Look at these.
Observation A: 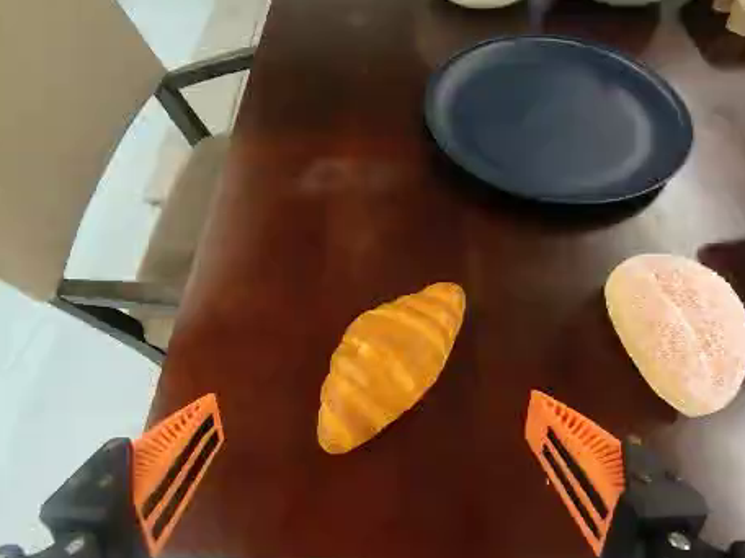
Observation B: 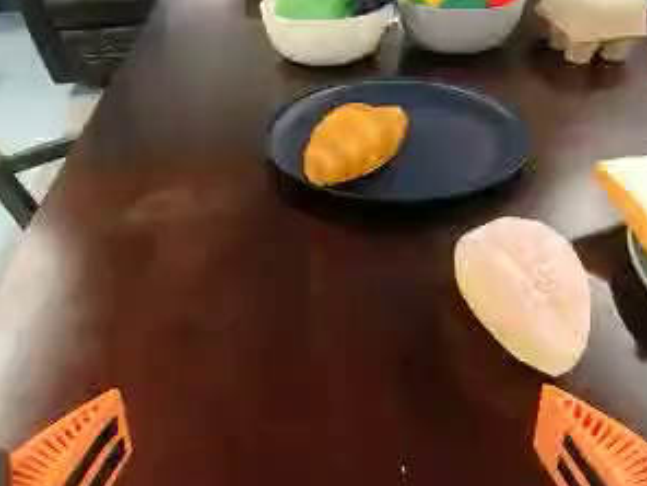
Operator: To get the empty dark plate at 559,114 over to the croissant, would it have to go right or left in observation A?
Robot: Left.
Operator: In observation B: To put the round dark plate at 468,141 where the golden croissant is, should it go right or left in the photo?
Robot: Left.
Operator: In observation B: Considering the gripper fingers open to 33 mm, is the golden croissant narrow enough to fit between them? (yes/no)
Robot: No.
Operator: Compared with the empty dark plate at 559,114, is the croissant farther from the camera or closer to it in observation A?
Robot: Closer.
